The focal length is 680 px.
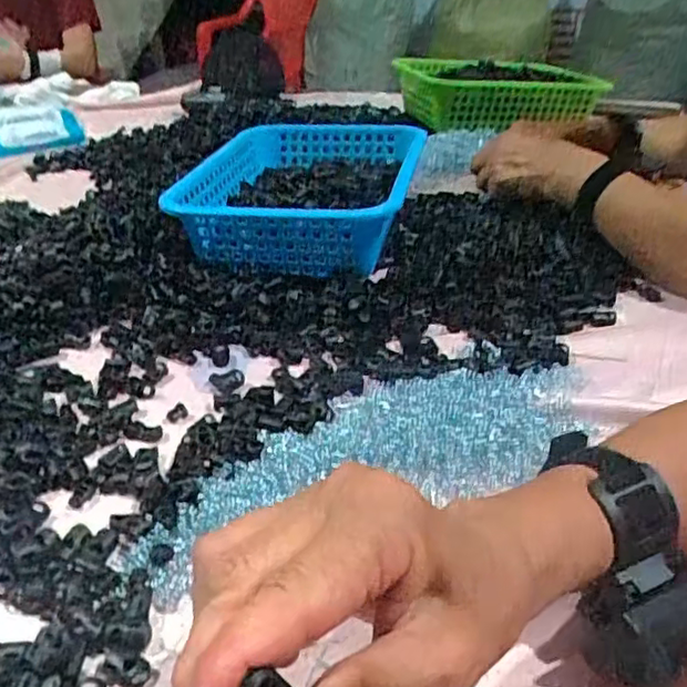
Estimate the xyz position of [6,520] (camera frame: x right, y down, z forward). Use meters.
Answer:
(-0.188, 0.098, 0.379)

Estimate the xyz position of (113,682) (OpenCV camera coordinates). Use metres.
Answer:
(-0.105, 0.154, 0.310)

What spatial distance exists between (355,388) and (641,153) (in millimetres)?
497

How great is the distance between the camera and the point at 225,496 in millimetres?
389

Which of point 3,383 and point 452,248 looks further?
point 452,248

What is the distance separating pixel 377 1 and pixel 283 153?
1552 millimetres

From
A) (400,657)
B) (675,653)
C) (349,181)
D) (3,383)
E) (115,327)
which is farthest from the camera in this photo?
(349,181)

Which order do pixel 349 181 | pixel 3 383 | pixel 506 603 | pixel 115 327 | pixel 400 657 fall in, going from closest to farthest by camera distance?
pixel 400 657 → pixel 506 603 → pixel 3 383 → pixel 115 327 → pixel 349 181

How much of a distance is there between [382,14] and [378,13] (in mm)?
27

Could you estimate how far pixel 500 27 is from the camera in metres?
1.92

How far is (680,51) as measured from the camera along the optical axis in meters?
1.70

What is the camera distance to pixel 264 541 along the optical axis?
0.21 meters

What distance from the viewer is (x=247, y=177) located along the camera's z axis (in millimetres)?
781

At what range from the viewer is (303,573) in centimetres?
19.7

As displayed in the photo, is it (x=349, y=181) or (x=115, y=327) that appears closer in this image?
(x=115, y=327)

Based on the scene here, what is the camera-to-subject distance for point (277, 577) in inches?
7.91

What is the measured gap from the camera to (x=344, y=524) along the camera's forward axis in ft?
0.68

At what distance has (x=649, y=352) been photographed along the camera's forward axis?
20.22 inches

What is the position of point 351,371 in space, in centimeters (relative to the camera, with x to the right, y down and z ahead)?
(0.6, 2.1, 49.9)

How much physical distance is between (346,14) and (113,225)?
5.708 feet

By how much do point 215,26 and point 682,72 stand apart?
50.12 inches

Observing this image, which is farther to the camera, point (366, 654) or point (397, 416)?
point (397, 416)

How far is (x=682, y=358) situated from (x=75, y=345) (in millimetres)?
471
